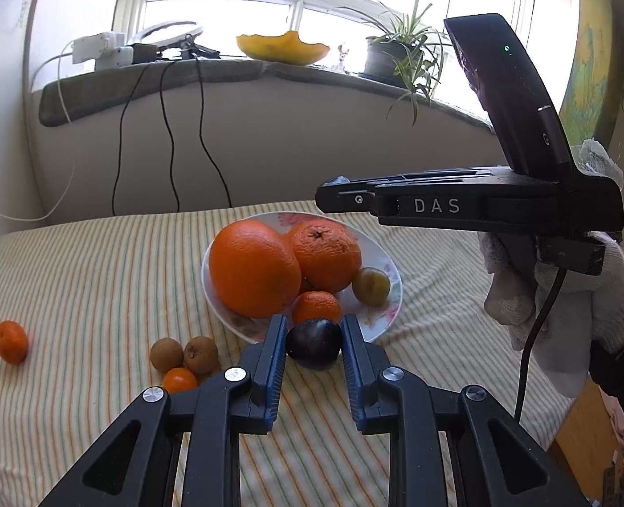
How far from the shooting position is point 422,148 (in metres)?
0.609

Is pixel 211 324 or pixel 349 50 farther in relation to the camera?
pixel 349 50

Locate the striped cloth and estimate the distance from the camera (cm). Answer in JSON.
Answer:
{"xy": [96, 277], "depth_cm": 21.5}

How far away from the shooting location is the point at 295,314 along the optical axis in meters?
0.204

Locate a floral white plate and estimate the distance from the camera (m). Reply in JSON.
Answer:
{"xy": [386, 312], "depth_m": 0.219}

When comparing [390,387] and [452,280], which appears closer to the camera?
[390,387]

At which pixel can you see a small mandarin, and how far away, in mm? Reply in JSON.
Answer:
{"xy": [316, 306], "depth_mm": 200}

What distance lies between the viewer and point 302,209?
1.245 ft

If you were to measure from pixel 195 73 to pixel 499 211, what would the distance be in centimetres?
45.8

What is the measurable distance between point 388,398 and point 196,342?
14.8 centimetres

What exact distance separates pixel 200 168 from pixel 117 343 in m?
0.359

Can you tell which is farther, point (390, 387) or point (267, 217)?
point (267, 217)

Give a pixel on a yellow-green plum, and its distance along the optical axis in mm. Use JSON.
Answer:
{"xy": [371, 285], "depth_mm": 222}

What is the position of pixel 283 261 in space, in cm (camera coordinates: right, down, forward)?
(-1.9, 0.5, 18.2)

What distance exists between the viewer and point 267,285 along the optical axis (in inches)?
6.89

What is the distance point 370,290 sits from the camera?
0.726 ft

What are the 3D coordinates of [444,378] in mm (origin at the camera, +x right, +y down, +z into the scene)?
(115, 109, 200)

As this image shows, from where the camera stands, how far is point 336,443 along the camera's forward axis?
150 mm

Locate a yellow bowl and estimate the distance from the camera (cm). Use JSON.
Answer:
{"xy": [284, 46], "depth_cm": 36.8}

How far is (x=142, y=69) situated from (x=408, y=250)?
1.632ft

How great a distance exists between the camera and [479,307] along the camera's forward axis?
276 millimetres

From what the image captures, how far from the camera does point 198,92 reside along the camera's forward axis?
1.186 ft

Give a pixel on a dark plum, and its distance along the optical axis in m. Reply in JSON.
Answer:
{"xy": [313, 343], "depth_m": 0.104}
